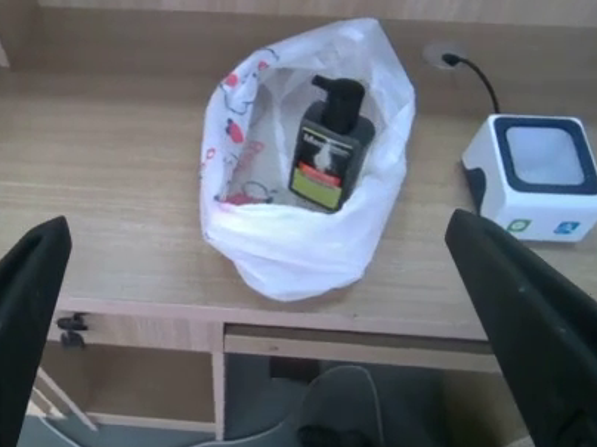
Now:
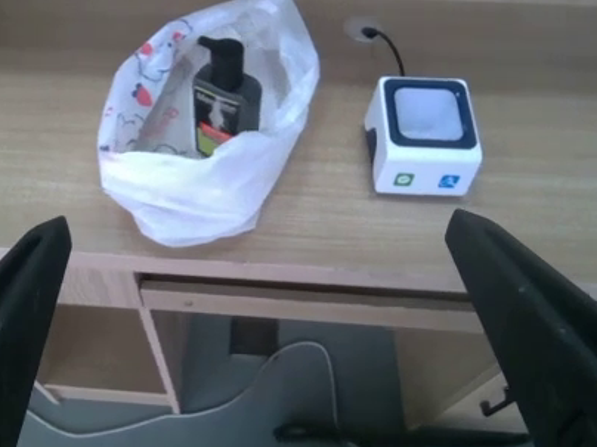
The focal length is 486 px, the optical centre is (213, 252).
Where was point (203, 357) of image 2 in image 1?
[244, 382]
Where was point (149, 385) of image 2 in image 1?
[198, 415]
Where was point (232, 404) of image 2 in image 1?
[276, 432]
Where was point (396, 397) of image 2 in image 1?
[445, 424]
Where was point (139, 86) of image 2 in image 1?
[230, 121]
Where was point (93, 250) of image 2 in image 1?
[191, 301]
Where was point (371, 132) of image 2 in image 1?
[475, 171]
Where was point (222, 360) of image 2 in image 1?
[264, 385]
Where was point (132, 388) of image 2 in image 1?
[179, 417]
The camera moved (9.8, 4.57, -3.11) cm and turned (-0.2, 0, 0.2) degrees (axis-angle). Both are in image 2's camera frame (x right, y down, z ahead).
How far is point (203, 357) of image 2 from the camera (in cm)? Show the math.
In image 1: (244, 382)
Lens distortion: small
With the camera's turn undone = (244, 382) rotated by (0.2, 0, -0.2) degrees = (244, 380)
Shift in x = 244 - 203 = 41 px
Pixels from centre = 244 - 213 = 31 px
Depth = (focal length * move right - pixels from centre * move ahead) / shift = (486 * 9.8 - 31 * (-3.11)) / 41 = (4762.8 - (-96.41)) / 41 = 4859.21 / 41 = 118.5 cm
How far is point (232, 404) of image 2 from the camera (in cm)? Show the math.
In image 1: (276, 432)
Lens distortion: small
With the camera's turn undone = (276, 432) rotated by (0.2, 0, -0.2) degrees = (277, 430)
Shift in x = 277 - 232 = 45 px
Pixels from centre = 277 - 213 = 64 px
Depth = (focal length * move right - pixels from centre * move ahead) / shift = (486 * 9.8 - 64 * (-3.11)) / 45 = (4762.8 - (-199.04)) / 45 = 4961.84 / 45 = 110.3 cm
